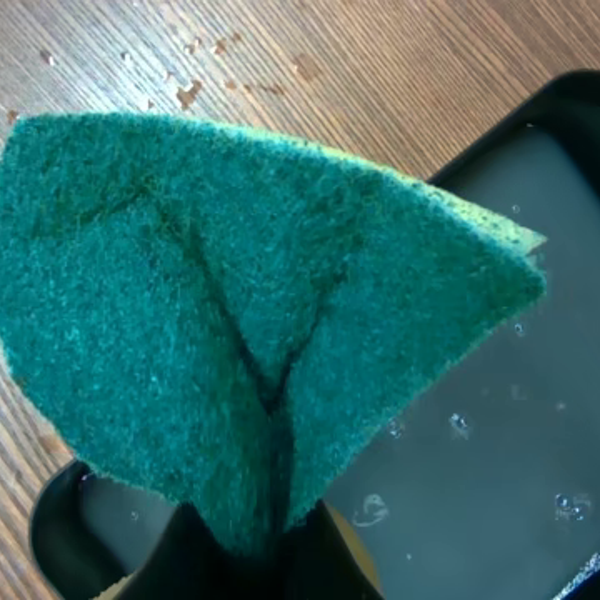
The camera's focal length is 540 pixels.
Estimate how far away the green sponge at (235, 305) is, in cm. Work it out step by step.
True size ≈ 5.5 cm
Endpoints: (155, 489), (307, 144)
Size in the image = √((307 − 155)² + (489 − 144)²) = 377 px
Distance from the camera = focal length × true size / size in the image = 540 × 5.5 / 377 = 7.9 cm
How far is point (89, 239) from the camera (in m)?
0.08
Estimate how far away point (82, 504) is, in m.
0.21
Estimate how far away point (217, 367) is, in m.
0.08
